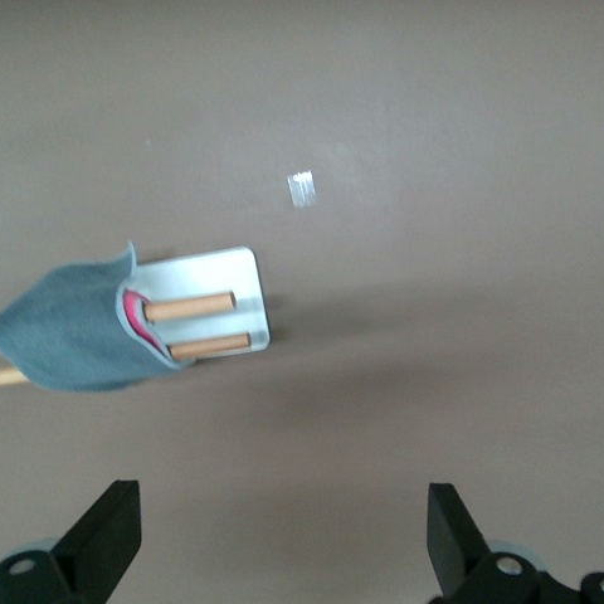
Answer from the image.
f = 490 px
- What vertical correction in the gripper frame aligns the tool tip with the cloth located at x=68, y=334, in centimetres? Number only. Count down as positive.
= -2.3
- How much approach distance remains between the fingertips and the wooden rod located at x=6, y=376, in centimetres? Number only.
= 25.8
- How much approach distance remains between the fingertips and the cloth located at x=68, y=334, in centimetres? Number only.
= 21.4
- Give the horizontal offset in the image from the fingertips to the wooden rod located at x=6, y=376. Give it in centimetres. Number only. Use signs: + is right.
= -26.2
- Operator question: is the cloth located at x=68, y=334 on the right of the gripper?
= no
